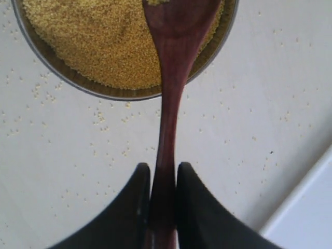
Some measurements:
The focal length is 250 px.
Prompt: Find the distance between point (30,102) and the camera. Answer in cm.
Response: 23.5 cm

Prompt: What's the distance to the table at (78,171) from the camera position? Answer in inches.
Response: 10.1 in

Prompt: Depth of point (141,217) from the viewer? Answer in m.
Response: 0.077 m

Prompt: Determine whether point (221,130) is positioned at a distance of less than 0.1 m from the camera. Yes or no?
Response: no

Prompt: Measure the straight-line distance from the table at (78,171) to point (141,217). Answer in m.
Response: 0.197 m

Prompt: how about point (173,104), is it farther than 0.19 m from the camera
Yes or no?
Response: no

